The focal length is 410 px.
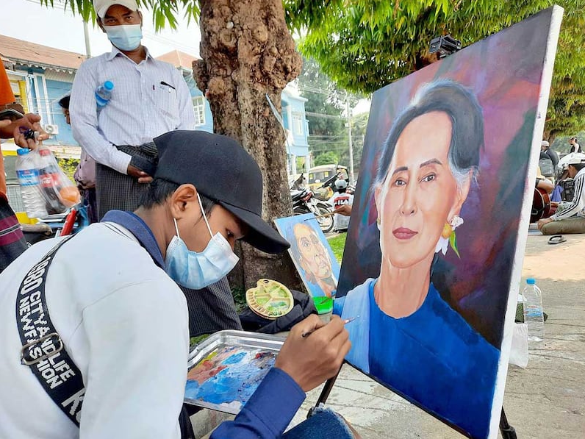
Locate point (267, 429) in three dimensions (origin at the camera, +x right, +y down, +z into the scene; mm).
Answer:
(-49, 411, 793)

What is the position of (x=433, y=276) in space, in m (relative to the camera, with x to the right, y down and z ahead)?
(0.43, 0.17, 1.25)

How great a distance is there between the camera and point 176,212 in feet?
3.20

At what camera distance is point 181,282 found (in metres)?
1.15

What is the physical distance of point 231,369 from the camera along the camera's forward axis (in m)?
1.37

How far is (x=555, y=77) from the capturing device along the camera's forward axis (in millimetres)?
10956

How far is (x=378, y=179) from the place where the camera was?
162cm

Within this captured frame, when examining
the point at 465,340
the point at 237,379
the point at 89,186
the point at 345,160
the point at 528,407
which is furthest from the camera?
the point at 345,160

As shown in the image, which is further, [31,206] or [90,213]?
[90,213]

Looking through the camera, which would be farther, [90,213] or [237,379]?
[90,213]

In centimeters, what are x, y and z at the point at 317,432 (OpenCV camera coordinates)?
(6, 55, 104)

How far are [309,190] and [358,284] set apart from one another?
7.47 metres

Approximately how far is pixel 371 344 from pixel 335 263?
2.41 m

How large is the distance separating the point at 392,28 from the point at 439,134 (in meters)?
6.35

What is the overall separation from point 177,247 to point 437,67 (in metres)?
1.05

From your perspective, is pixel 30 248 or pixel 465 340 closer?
pixel 30 248

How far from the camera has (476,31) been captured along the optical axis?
22.5ft

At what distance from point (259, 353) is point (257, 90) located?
2.54 metres

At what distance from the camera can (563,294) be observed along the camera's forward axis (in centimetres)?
353

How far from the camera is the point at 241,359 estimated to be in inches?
56.8

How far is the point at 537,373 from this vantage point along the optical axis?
7.20 ft

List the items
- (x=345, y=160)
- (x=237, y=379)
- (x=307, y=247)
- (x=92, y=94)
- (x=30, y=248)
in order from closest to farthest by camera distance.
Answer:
1. (x=30, y=248)
2. (x=237, y=379)
3. (x=92, y=94)
4. (x=307, y=247)
5. (x=345, y=160)

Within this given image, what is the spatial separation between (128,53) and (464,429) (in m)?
2.52
